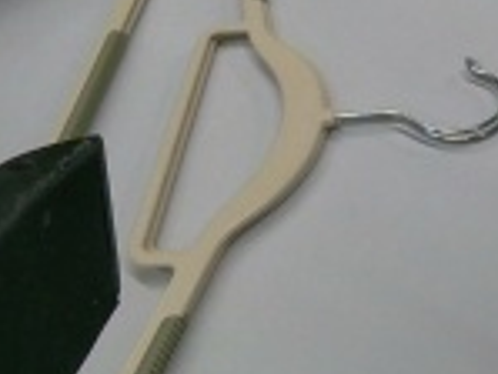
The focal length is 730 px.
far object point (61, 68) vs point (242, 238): point (61, 68)
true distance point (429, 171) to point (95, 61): 18.8 cm
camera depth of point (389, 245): 27.2 cm
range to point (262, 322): 26.2 cm
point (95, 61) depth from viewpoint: 38.7 cm
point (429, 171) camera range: 29.1 cm
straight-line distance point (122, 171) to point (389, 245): 12.7 cm
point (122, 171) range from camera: 33.5 cm
